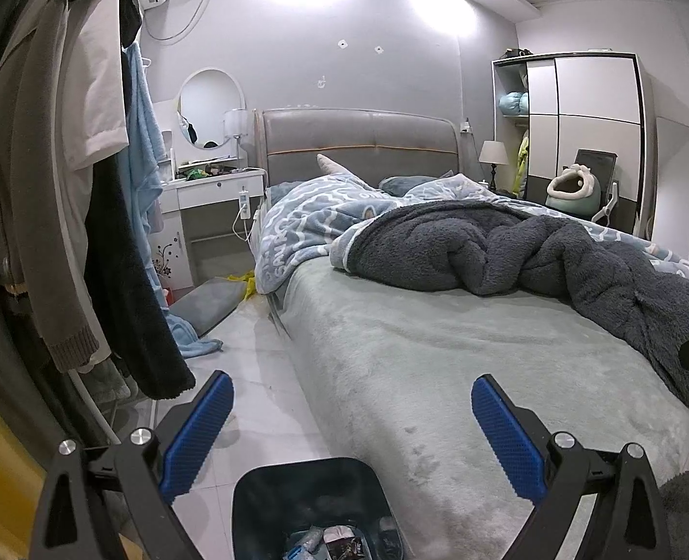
d(the spot at pixel 472,344, the spot at pixel 381,392) (m) = 0.152
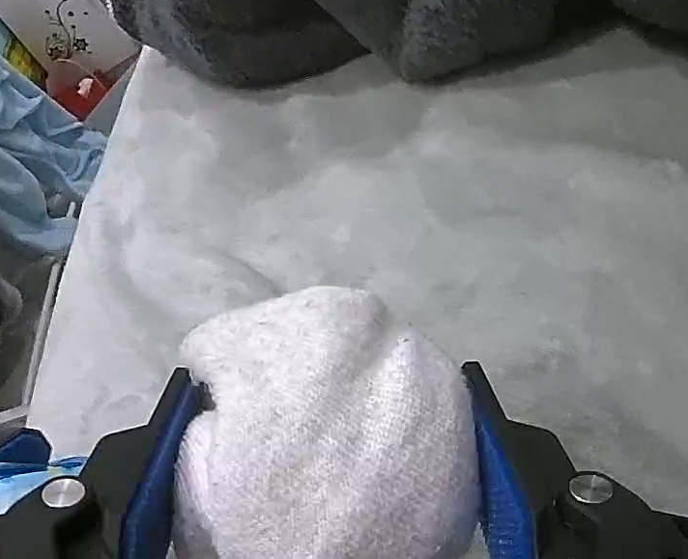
d(the spot at pixel 183,160, the spot at pixel 332,558) (m) = 0.319
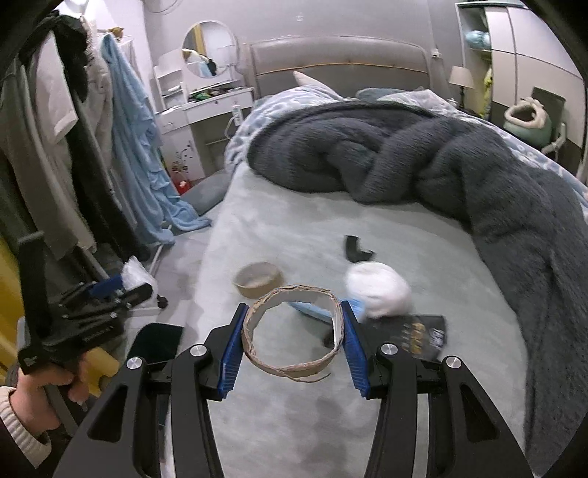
d(the spot at pixel 162,268, the spot at pixel 216,279) (m) = 0.894
